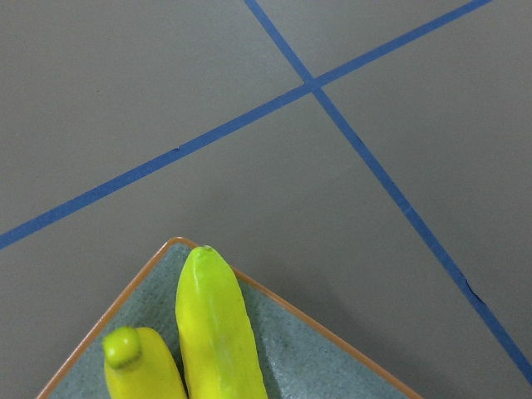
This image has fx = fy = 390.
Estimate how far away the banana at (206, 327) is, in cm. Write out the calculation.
Real span ~ 3.7 cm
Edges: (178, 334), (248, 319)
Apparent span = sqrt((248 - 178)**2 + (334 - 319)**2) = 72 px
Depth = focal length * real span / apparent span = 390 * 3.7 / 72 = 20.0 cm
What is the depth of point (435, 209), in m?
0.321
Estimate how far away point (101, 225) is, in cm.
28.8
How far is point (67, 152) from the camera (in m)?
0.303
